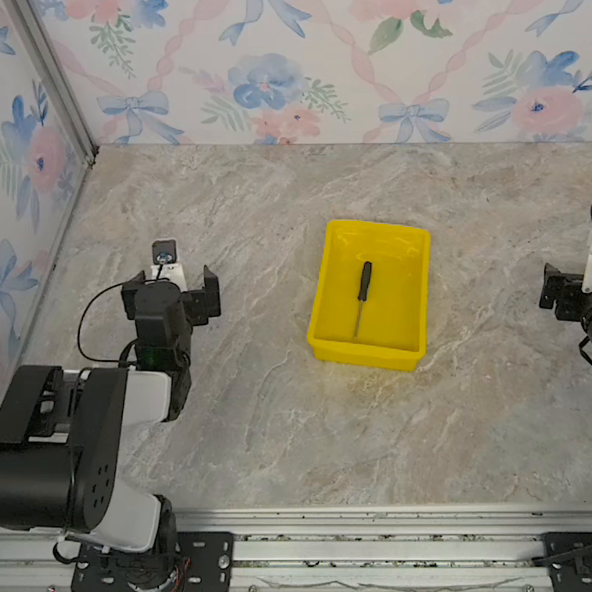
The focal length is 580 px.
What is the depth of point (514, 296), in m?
1.01
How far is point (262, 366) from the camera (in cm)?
93.1
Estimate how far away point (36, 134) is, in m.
1.07
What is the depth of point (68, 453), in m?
0.46
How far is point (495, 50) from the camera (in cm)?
108.3
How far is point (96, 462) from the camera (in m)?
0.46
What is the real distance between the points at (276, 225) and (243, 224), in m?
0.07
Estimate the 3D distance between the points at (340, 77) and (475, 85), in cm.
26.8
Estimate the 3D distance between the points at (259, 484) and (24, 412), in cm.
43.3
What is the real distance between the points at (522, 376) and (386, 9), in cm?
65.2
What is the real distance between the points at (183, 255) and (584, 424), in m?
0.71
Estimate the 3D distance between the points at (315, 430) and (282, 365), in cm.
11.5
